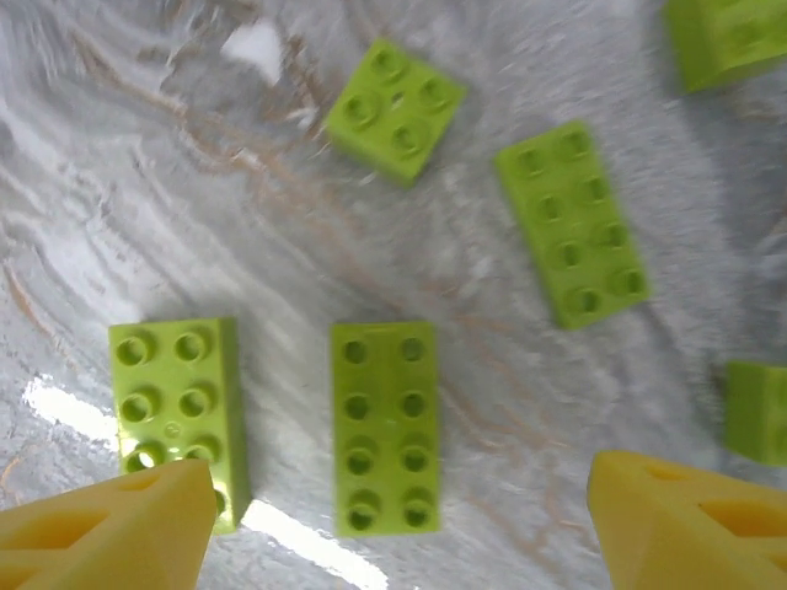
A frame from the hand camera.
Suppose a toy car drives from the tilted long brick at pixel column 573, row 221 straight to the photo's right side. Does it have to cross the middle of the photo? No.
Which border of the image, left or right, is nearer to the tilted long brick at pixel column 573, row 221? Right.
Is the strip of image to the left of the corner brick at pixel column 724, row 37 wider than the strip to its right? Yes.
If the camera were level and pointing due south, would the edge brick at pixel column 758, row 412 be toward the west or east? West.
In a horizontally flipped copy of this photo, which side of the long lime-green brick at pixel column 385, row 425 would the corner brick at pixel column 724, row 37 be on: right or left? Left.
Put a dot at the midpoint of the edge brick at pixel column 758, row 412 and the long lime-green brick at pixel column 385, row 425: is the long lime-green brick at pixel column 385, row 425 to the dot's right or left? Left.
